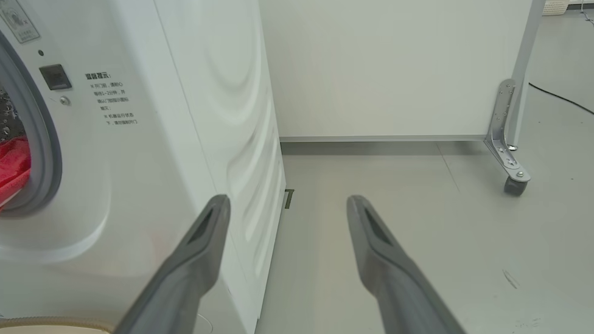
pixel <519, 149> camera range: 100.1 cm.
dist pixel <11, 70> to pixel <43, 192>: 15.3 cm.
camera range to pixel <93, 108>: 25.1 cm.
greater camera distance (pixel <43, 192>, pixel <8, 80>): Pixel <43, 192>.
depth at pixel <528, 274>: 58.3 cm.
camera range to pixel <532, 149>: 99.0 cm.
pixel <11, 70> distance to camera: 25.8 cm.
